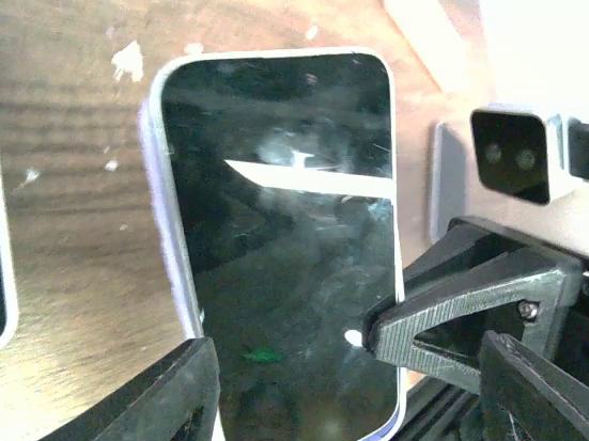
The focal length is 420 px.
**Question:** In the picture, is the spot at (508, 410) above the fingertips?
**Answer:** No.

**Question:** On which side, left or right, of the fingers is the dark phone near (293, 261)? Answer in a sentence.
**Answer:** In this image, the dark phone near (293, 261) sits on the gripper's left.

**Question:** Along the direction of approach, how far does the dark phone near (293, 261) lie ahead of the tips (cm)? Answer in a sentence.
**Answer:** The along-axis distance from the fingertips to the dark phone near (293, 261) works out to 4.1 centimeters.

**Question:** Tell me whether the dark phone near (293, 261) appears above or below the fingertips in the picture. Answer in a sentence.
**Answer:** In the picture, the dark phone near (293, 261) is above the fingertips.

